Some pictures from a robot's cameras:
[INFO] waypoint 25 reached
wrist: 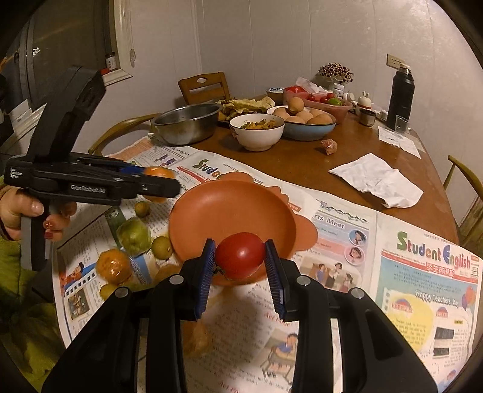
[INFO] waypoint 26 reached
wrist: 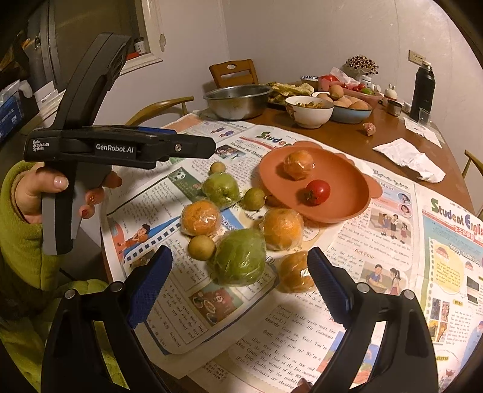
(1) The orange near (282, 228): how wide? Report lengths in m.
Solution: 0.039
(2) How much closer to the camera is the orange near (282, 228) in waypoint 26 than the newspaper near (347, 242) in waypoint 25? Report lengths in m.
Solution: 0.035
